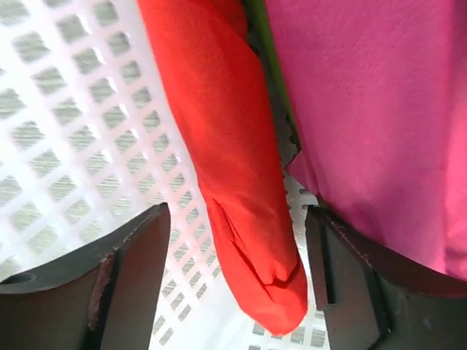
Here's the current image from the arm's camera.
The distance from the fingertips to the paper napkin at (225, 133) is 1.9 in.
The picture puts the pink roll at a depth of 3.7 in.
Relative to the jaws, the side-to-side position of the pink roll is 1.4 in to the right.
